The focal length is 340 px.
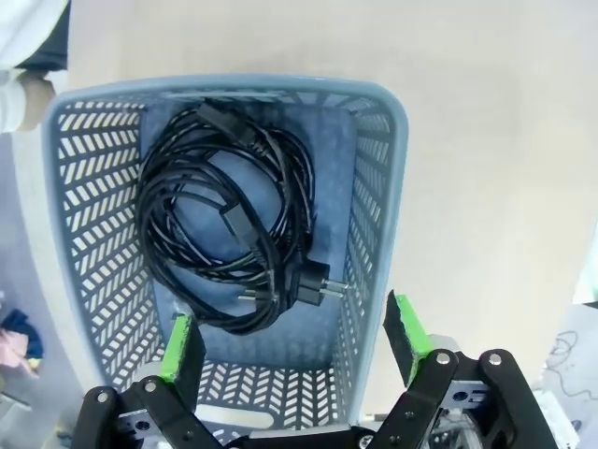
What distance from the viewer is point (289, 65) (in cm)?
26.7

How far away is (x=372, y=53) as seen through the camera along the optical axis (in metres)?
0.259

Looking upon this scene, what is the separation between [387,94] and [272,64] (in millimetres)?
150

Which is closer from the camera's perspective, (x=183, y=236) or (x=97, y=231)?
(x=97, y=231)

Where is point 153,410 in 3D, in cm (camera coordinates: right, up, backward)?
(-4.2, -5.2, -8.2)

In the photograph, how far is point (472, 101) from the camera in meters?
0.266

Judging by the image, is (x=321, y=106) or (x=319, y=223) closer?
(x=321, y=106)

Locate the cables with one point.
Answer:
[230, 229]

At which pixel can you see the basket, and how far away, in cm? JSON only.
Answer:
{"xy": [378, 214], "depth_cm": 19.6}

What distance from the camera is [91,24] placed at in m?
0.252

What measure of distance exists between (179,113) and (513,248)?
35.4 centimetres

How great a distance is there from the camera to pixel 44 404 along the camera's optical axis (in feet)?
6.250

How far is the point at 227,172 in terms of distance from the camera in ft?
0.980

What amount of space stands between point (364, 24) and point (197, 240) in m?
0.254

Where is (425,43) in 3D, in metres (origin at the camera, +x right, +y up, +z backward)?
(0.108, 0.162, -0.251)

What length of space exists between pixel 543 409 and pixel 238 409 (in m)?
1.977

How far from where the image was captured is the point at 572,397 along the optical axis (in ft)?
5.146

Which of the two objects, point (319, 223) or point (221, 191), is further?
point (319, 223)

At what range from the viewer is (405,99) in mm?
271
